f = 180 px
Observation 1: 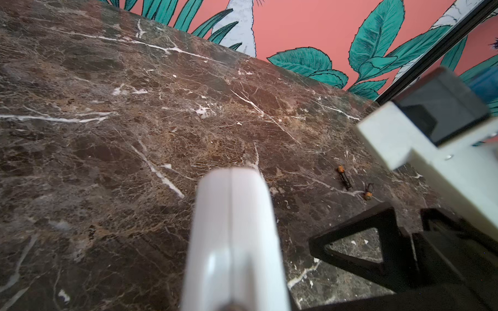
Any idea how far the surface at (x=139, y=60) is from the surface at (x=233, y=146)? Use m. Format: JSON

{"value_m": 0.209}

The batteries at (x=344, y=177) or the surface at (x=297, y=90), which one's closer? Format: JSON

{"value": "batteries at (x=344, y=177)"}

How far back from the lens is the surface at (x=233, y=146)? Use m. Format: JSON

{"value_m": 0.282}

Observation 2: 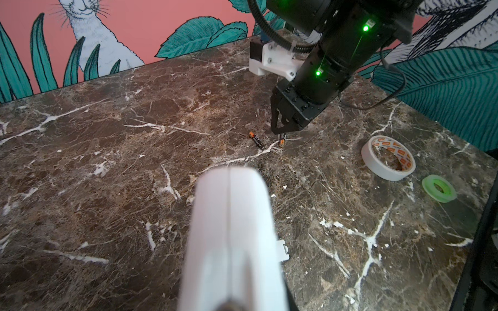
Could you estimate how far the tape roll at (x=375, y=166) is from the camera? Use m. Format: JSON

{"value_m": 0.373}

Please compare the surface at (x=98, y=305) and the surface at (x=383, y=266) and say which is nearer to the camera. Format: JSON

{"value": "surface at (x=98, y=305)"}

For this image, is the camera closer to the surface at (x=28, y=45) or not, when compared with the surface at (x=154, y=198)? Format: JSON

{"value": false}

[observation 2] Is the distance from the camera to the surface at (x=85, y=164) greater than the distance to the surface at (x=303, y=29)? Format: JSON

{"value": true}

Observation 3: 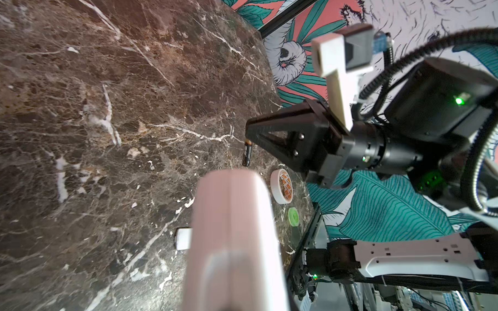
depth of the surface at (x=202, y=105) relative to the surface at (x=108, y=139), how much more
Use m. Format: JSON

{"value_m": 0.147}

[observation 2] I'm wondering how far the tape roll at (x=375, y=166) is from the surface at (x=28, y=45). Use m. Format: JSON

{"value_m": 0.717}

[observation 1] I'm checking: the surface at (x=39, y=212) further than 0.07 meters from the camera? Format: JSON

{"value": true}

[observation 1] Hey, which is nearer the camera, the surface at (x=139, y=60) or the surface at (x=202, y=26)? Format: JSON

{"value": "surface at (x=139, y=60)"}

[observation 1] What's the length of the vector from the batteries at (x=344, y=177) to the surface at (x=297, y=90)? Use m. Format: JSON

{"value_m": 0.253}

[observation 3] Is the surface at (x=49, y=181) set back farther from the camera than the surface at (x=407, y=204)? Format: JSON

{"value": false}

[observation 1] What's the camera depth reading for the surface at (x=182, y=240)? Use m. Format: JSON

{"value_m": 0.181}

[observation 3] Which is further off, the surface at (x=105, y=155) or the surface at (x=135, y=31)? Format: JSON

{"value": "surface at (x=135, y=31)"}

